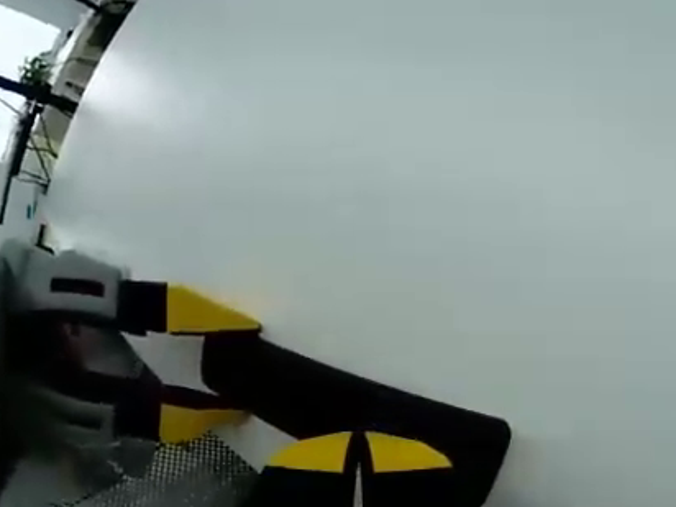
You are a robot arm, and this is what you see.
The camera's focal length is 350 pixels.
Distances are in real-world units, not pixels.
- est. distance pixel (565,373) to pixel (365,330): 6.7 cm.
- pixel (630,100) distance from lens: 8.5 cm.
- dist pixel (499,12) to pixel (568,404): 16.6 cm.
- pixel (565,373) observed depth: 8.0 cm.
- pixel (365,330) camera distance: 11.4 cm.
